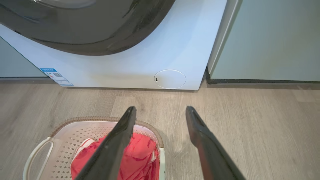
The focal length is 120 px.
Input: What depth would a depth sensor at the camera report for the basket at [75, 135], in mm?
Output: 341 mm
Input: What depth would a depth sensor at the camera report for the surface at [271, 68], in mm?
Output: 368 mm
Input: What depth would a depth sensor at the camera report for the surface at [230, 110], in mm?
Output: 454 mm
Input: What depth would a depth sensor at the camera report for the surface at [70, 142], in mm?
Output: 339 mm
Input: What depth would a depth sensor at the camera report for the surface at [223, 45], in mm?
Output: 310 mm
Input: What depth would a depth sensor at the camera report for the surface at [232, 147], in mm?
Output: 389 mm
Input: Estimate how far from the lens the surface at [35, 15] is. Use mm.
Output: 255 mm
